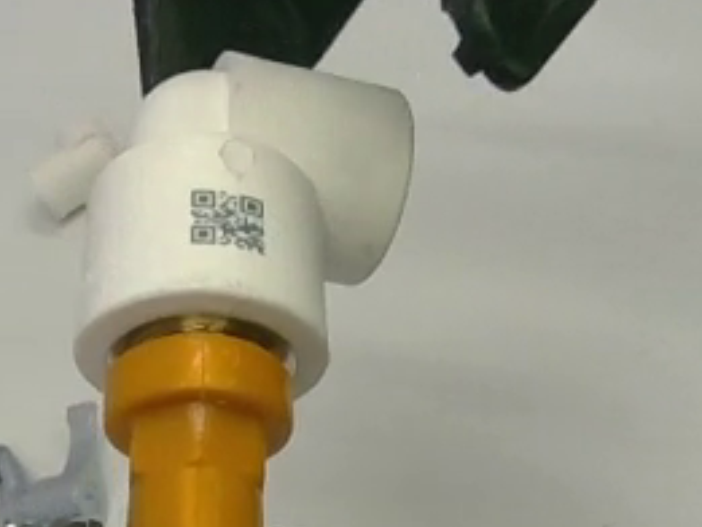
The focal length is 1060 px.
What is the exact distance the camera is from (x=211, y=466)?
13.2cm

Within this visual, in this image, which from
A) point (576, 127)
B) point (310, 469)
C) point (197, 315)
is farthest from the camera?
point (576, 127)

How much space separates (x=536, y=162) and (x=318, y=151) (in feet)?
1.394

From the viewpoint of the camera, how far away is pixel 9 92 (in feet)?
2.470

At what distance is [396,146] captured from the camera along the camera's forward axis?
0.176 m

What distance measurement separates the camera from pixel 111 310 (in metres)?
0.142

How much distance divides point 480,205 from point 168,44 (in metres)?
0.388

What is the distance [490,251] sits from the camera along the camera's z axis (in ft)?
1.802

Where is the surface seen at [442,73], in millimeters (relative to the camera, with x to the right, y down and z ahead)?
(50, -107, 642)

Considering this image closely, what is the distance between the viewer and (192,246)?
14.3 centimetres

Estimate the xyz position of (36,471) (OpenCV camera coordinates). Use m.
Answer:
(-0.164, 0.108, 0.530)

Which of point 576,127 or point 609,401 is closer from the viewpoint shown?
point 609,401

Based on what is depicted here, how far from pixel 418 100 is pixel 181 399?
512 mm

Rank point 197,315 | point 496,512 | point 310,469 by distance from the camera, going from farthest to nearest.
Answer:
point 310,469
point 496,512
point 197,315

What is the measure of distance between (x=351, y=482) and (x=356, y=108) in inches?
13.07

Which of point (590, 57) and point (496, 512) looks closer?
point (496, 512)

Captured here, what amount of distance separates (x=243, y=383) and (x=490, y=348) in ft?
1.257

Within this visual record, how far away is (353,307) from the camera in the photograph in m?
0.548

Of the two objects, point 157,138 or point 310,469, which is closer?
point 157,138

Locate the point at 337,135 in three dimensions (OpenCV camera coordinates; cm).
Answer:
(-0.3, -1.9, 17.0)

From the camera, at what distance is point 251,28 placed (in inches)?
8.24

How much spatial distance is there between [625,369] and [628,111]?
16.0 centimetres

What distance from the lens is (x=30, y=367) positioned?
1.898 ft
